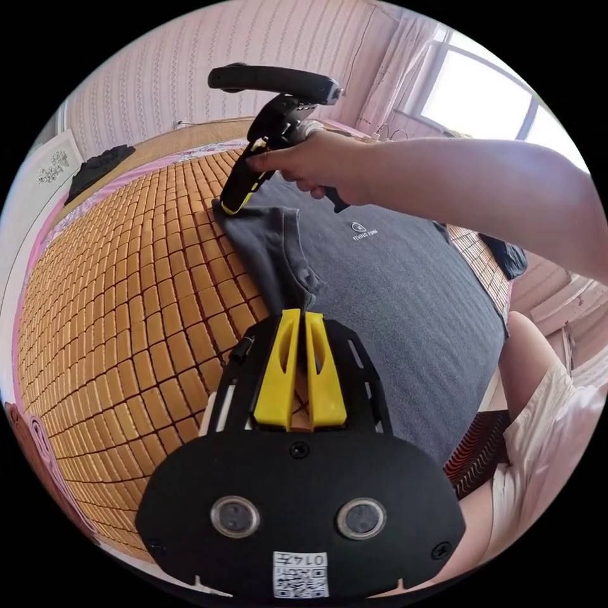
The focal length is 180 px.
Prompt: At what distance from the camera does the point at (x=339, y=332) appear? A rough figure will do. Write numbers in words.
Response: Ten centimetres

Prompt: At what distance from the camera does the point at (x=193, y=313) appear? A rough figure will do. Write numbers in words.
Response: Sixteen centimetres

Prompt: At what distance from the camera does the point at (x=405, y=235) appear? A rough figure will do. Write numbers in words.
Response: Twenty-eight centimetres

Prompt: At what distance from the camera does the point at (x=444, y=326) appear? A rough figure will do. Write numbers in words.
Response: Twenty-one centimetres

